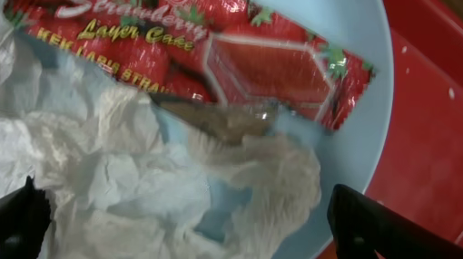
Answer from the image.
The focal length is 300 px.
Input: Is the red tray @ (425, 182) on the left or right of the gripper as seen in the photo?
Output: Right.
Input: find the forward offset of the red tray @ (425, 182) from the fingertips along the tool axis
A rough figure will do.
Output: 2 inches.
